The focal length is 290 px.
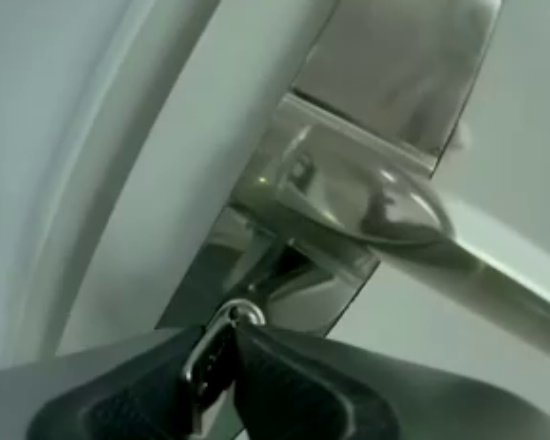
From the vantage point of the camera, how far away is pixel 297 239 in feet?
0.421

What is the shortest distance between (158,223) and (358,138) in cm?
11.1

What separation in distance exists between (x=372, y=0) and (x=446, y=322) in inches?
5.87

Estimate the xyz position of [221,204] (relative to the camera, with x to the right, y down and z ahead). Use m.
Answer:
(-0.026, -0.007, 0.141)

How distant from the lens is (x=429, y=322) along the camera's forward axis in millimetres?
127

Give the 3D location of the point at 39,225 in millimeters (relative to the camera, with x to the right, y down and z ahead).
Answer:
(-237, 11, 233)

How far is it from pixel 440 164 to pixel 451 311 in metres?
0.065

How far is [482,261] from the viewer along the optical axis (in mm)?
119

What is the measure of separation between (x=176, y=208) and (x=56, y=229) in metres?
0.149

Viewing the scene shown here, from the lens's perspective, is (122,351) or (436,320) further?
(436,320)

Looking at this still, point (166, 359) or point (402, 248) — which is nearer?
point (166, 359)

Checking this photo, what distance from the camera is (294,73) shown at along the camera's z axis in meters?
0.127

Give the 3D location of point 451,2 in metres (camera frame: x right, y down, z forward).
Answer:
(0.085, -0.094, 0.103)

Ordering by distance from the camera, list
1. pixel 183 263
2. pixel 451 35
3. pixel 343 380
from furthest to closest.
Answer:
1. pixel 183 263
2. pixel 451 35
3. pixel 343 380

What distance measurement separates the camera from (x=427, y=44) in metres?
0.107

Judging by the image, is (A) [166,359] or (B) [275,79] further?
(B) [275,79]

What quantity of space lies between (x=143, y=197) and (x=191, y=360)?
0.097m

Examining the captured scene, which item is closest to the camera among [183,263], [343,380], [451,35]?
[343,380]

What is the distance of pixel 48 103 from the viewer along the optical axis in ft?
0.735

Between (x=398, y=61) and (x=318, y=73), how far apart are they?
0.035 m

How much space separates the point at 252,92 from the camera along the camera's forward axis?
134 mm

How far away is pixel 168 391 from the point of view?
0.271 ft

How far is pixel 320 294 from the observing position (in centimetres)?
13.0
